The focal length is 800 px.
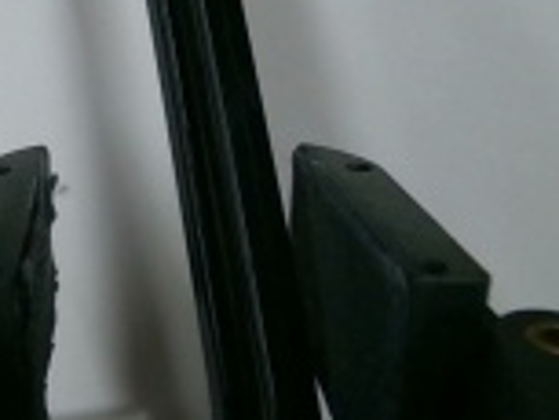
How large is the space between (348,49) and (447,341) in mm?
107

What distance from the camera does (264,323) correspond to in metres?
0.094

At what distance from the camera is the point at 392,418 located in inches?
3.20

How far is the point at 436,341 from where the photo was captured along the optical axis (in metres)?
0.078

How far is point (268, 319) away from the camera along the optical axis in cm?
9.4

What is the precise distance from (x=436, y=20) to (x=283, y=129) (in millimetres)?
41

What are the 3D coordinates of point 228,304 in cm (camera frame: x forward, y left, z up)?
(9.7, 0.6, -1.1)

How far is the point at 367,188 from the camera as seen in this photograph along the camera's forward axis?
9.3cm

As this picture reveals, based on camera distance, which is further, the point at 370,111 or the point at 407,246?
the point at 370,111

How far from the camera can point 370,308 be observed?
8.3 centimetres

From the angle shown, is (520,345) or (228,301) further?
(228,301)

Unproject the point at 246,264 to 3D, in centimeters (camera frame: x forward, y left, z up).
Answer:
(9.5, 0.4, -0.6)

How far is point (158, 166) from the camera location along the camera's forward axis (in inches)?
6.51

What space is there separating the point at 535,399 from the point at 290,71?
114mm

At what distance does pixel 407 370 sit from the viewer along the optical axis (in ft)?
0.258

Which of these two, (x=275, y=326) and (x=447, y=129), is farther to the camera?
(x=447, y=129)

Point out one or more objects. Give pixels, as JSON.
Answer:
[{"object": "handle", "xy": [206, 45]}]
